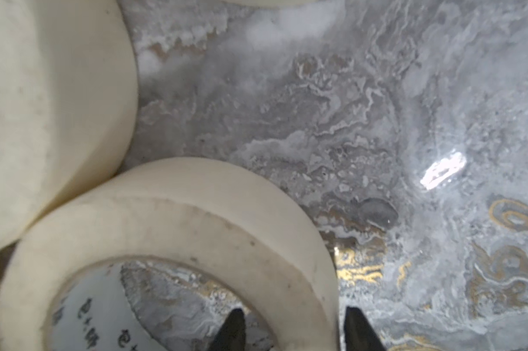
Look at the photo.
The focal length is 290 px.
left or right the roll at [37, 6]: Left.
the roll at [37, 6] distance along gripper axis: 1.6 centimeters.
